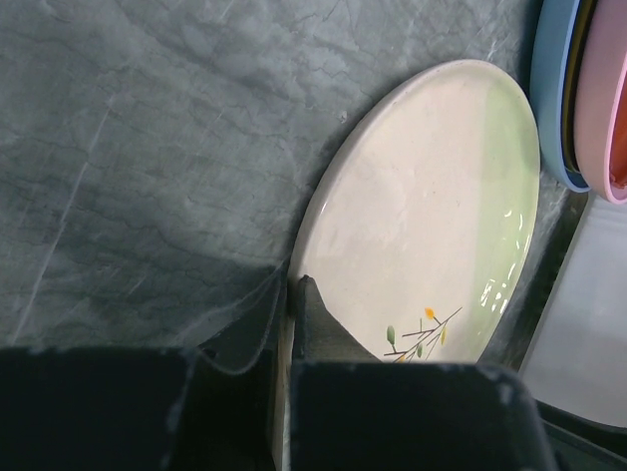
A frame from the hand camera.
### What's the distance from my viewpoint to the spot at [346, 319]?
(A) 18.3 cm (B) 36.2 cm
(A)

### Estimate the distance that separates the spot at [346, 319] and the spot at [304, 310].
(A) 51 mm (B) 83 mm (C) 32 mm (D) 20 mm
(B)

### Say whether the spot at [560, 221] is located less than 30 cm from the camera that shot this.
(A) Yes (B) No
(B)

